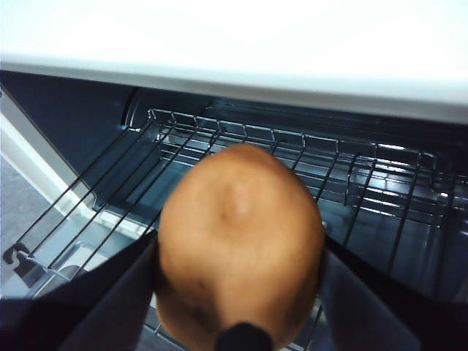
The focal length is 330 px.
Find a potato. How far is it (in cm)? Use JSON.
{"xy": [238, 248], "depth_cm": 9.4}
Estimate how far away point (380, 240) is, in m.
0.244
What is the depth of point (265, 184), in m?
0.102
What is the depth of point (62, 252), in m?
0.252
